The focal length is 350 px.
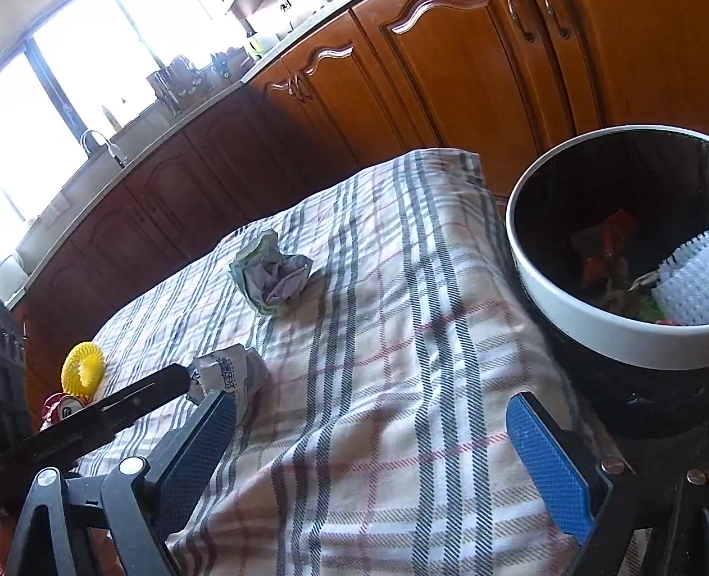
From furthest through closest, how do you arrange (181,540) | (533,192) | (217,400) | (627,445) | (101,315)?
1. (101,315)
2. (533,192)
3. (181,540)
4. (627,445)
5. (217,400)

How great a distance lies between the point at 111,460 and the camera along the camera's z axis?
0.27m

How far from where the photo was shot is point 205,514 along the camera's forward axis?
0.16 metres

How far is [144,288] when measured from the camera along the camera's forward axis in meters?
1.42

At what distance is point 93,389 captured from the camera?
426mm

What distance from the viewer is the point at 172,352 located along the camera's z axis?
36.2 cm

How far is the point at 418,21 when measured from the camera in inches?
23.04

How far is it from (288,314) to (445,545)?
220mm

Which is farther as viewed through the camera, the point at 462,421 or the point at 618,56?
the point at 618,56

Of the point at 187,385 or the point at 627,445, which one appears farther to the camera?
the point at 187,385

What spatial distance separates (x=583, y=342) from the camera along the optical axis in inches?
5.60

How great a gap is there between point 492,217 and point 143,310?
22.93 inches

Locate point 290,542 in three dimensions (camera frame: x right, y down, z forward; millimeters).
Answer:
(-34, 129, 139)

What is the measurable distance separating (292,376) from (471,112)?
739mm

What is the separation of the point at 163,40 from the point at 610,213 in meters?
2.54

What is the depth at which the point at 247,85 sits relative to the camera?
4.497 ft

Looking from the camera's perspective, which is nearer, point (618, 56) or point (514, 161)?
point (618, 56)

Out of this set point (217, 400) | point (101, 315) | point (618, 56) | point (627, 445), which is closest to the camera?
point (217, 400)

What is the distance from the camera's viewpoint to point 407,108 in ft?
2.78

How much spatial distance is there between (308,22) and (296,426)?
1.04 meters

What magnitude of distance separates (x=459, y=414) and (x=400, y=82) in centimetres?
87.6

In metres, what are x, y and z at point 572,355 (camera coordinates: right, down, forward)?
(0.114, 0.035, 0.154)

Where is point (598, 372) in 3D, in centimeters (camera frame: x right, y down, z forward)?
(12.3, 4.3, 14.0)
